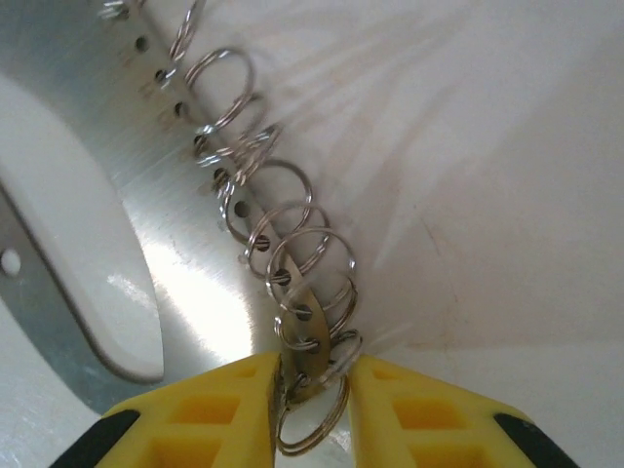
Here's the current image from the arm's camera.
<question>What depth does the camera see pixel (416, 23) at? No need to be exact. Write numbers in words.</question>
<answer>Nine centimetres.</answer>
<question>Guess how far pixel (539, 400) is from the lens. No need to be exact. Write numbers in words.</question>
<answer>Ten centimetres.</answer>
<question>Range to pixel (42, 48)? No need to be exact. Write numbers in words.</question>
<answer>Eleven centimetres.</answer>
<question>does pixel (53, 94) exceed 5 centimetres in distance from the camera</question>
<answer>Yes.</answer>
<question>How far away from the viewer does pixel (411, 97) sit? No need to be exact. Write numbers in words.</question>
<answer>Nine centimetres.</answer>
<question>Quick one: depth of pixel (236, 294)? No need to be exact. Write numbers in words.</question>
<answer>Ten centimetres.</answer>
